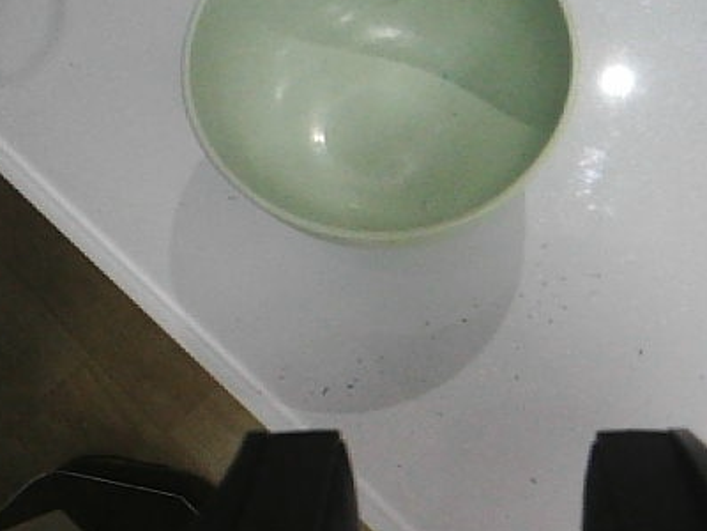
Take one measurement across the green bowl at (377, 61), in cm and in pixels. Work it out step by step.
Real size ~ 12.9 cm
Edges: (184, 69), (571, 69)
Size in pixels = 571 - 184 = 387 px
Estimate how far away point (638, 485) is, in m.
0.100
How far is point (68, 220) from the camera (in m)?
0.341
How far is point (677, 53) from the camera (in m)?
0.368
